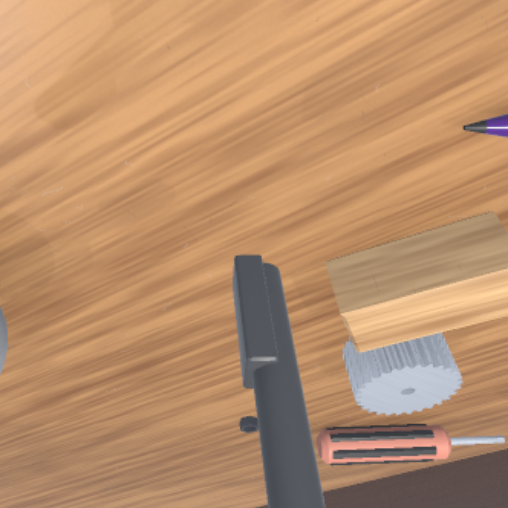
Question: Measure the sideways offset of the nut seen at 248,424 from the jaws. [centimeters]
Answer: 5.7 centimeters right

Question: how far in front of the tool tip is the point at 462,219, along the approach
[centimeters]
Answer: 4.8 centimeters

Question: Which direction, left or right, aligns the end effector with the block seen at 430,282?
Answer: right

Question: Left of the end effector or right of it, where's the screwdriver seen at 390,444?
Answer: right

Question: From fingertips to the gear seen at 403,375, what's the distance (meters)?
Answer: 0.150 meters

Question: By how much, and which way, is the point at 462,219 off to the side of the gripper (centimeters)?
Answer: 12.1 centimeters right

